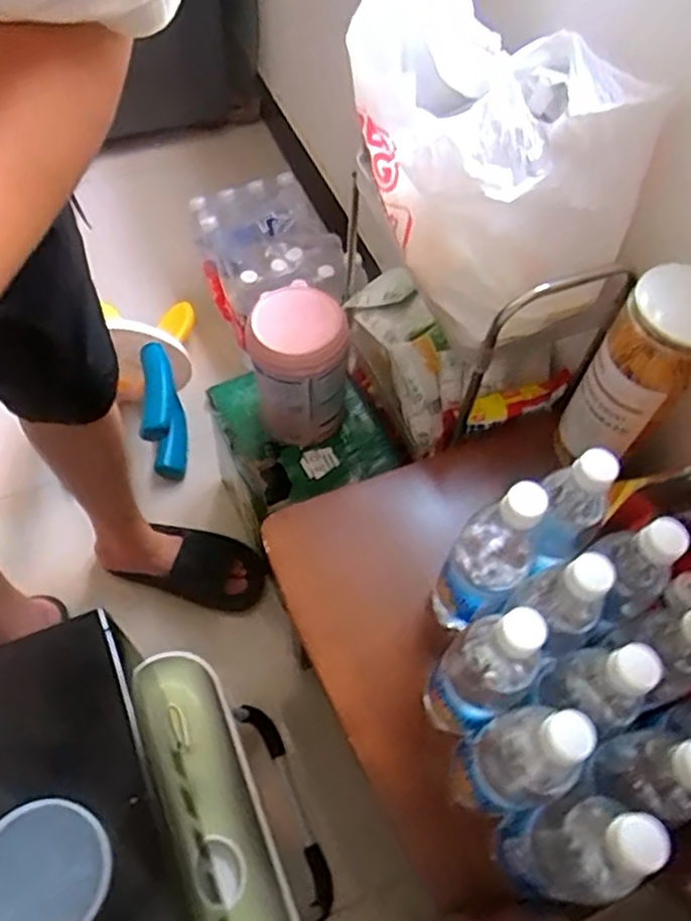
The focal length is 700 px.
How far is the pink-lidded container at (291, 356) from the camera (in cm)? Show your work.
Endpoints: (285, 286), (323, 441)
Actual span ≈ 21.3 cm
Span in the image = √((323 − 285)² + (441 − 286)²) = 160 px
Depth = focal length × actual span ÷ span in the image = 700 × 21.3 ÷ 160 = 93.2 cm
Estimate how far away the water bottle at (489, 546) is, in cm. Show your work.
Endpoints: (433, 612), (548, 496)
Actual span ≈ 14.6 cm
Span in the image = √((548 − 433)² + (612 − 496)²) = 163 px
Depth = focal length × actual span ÷ span in the image = 700 × 14.6 ÷ 163 = 62.7 cm
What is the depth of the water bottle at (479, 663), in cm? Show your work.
Endpoints: (426, 714), (546, 624)
Actual span ≈ 12.1 cm
Span in the image = √((546 − 426)² + (714 − 624)²) = 150 px
Depth = focal length × actual span ÷ span in the image = 700 × 12.1 ÷ 150 = 56.5 cm
